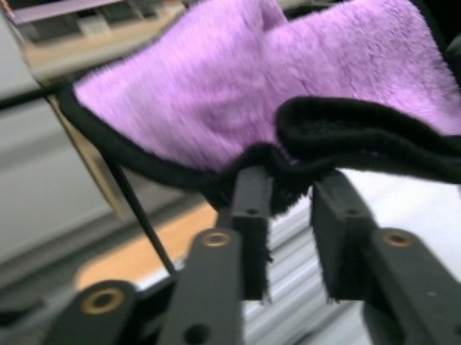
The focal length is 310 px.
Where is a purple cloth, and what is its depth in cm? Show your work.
Pixel: (189, 97)
Edge pixels: (83, 104), (438, 53)
Span in the image = √((438 - 83)² + (104 - 53)²) = 359 px
Physical span ≈ 16.1 cm
Depth = focal length · physical span / span in the image = 310 · 16.1 / 359 = 13.9 cm
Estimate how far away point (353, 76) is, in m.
0.158
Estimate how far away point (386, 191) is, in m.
0.451
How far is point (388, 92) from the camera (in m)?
0.159
